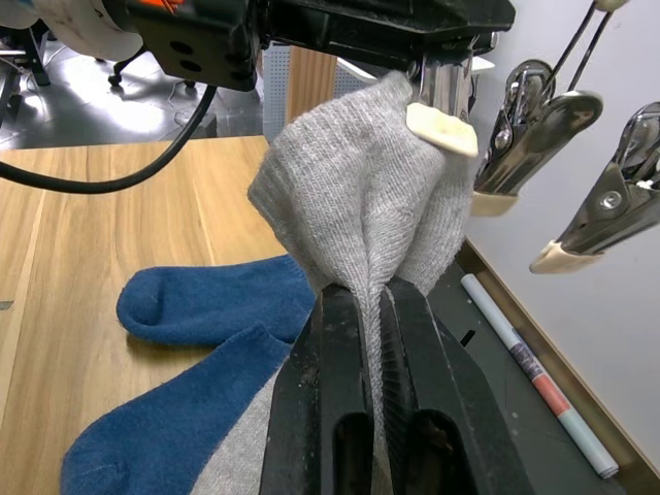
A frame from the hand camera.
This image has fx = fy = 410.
Is the separation between the spot at pixel (x=360, y=277) and the camera under 3.5 cm? Return a boolean.
Answer: False
Is the separation between the spot at pixel (x=12, y=201) and the camera under 60 cm? Return a boolean.
Answer: True
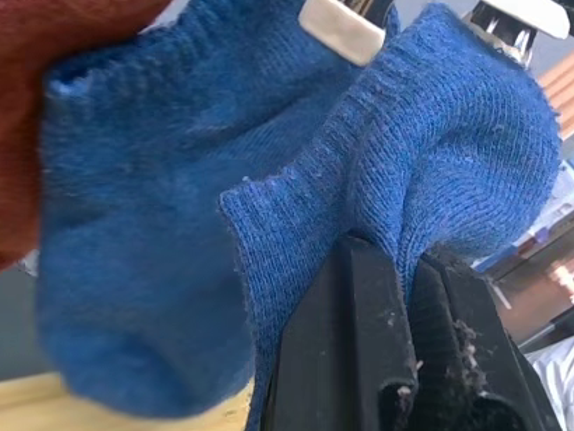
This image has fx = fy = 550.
Is the separation between the spot at pixel (x=268, y=258) and the camera under 7.1 cm? Return a boolean.
Answer: False
Is the separation between the spot at pixel (x=94, y=137) and the camera under 20 cm? Return a boolean.
Answer: True
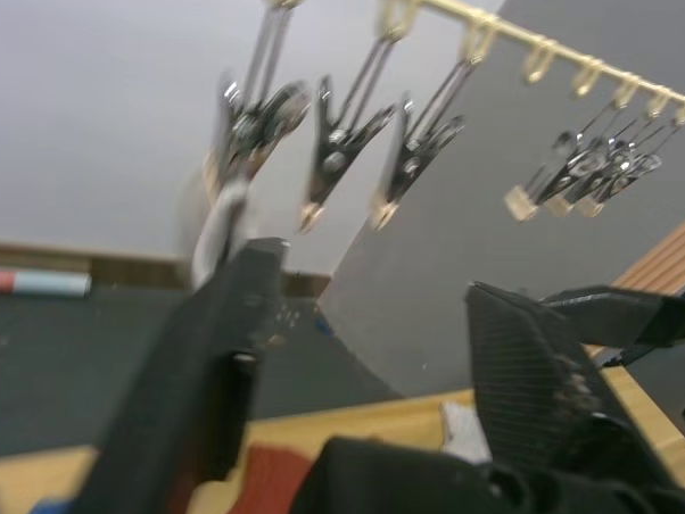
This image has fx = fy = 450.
Is the separation between the spot at pixel (x=174, y=429) and the camera under 2 cm? Return a boolean.
Answer: False
Is the separation between the spot at pixel (x=238, y=356) and the camera under 3 cm? Return a boolean.
Answer: False
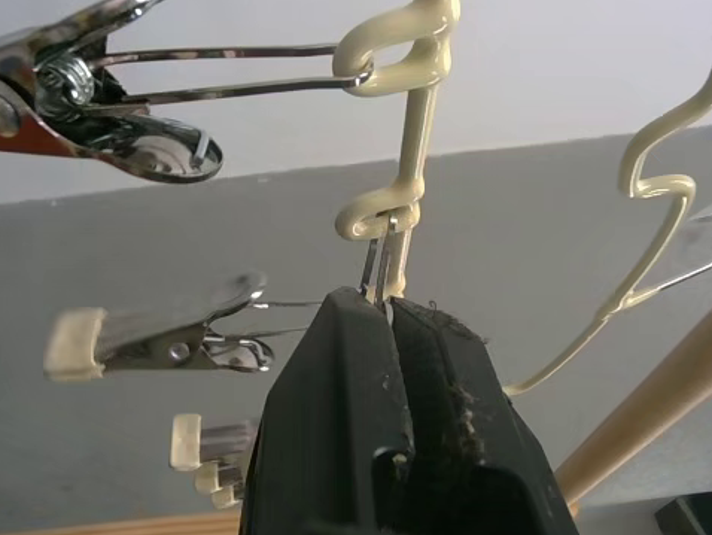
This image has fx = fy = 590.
Is the separation between the spot at pixel (x=679, y=479) and the camera under 30 cm? Return a boolean.
Answer: False
Is the separation between the spot at pixel (x=440, y=42) and the camera under 6 cm? Return a boolean.
Answer: False
